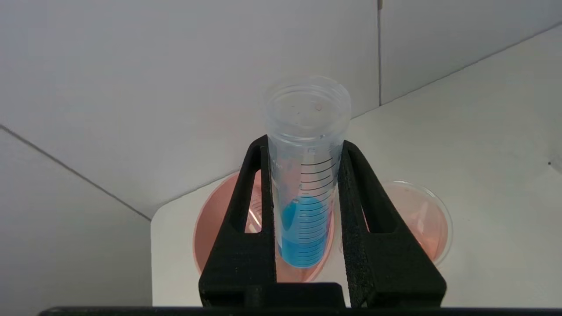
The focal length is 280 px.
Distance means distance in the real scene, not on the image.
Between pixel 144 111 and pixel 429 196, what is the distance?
291mm

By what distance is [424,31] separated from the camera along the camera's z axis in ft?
1.15

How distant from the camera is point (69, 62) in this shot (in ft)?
0.82

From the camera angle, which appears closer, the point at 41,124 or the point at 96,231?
the point at 41,124

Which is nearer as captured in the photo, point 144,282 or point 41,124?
point 41,124

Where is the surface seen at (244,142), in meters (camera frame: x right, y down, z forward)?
(-0.046, -0.019, 0.392)

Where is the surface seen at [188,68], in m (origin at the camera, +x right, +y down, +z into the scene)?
(-0.092, -0.089, 0.290)

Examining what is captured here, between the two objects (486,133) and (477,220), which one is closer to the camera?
(477,220)

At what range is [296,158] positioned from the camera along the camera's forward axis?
0.11m

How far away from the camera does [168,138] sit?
0.34 meters

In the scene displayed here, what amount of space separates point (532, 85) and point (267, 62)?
353 mm

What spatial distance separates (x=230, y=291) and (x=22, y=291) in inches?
24.99

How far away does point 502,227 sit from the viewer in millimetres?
292

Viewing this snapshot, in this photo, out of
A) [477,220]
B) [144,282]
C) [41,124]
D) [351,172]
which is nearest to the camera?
[351,172]

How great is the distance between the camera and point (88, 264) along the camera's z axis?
48.9 centimetres

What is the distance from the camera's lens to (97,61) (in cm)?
25.6

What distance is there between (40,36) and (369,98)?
14.60 inches

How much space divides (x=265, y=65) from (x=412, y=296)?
0.29m

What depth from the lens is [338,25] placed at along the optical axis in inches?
12.13

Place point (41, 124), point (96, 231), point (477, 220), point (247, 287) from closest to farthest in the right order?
point (247, 287), point (41, 124), point (477, 220), point (96, 231)

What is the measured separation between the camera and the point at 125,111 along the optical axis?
0.30 meters

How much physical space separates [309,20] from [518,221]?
300mm

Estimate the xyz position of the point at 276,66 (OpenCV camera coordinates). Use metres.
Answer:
(-0.001, -0.101, 0.321)
